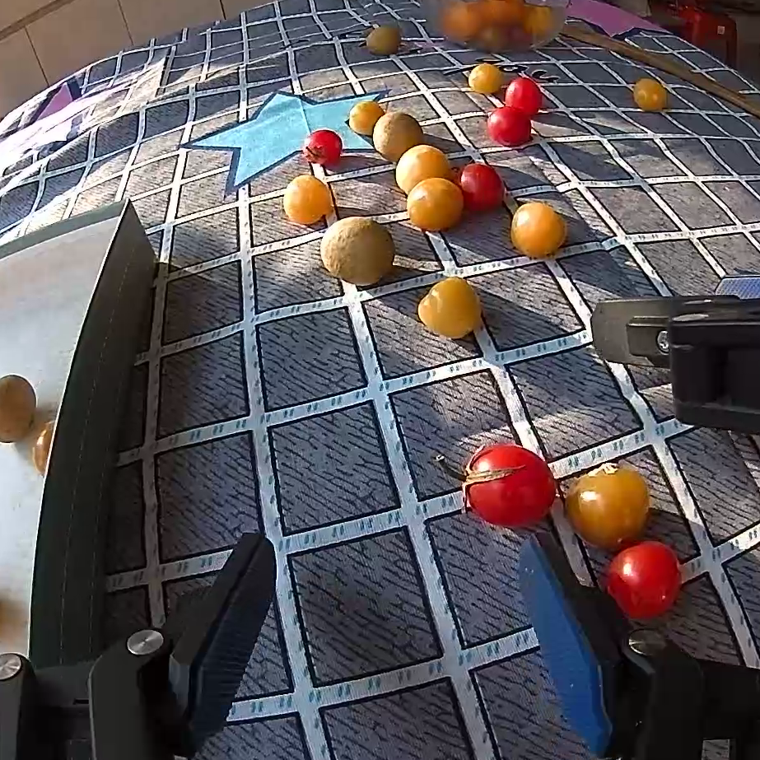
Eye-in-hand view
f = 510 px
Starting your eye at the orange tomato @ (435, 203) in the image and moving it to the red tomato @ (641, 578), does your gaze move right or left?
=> Right.
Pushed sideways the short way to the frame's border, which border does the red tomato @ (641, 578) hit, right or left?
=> Right.
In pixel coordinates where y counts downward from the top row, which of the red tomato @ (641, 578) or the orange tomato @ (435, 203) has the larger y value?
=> The red tomato.
